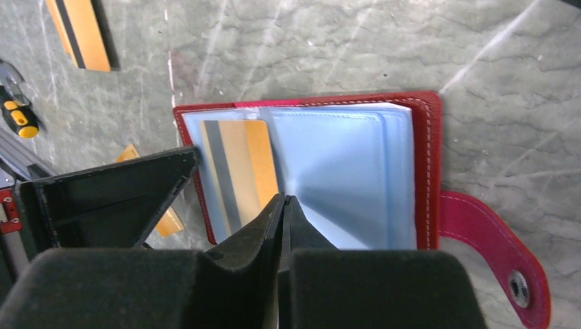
Looking through the camera, the red card holder at (426, 171) is about 4.6 inches away.
The camera is separated from pixel (297, 206) by 4.8 inches.
Pixel (259, 315) is at a depth of 2.5 inches.
The distance of pixel (137, 179) from the red card holder at (426, 171) is about 6.1 inches.
When pixel (525, 124) and pixel (155, 56) are compared by distance to the camera, the closer is pixel (525, 124).
Of pixel (137, 179) and pixel (312, 72), the one with the larger depth is pixel (137, 179).
The distance between the camera and pixel (268, 68) comes out to 5.6 inches.
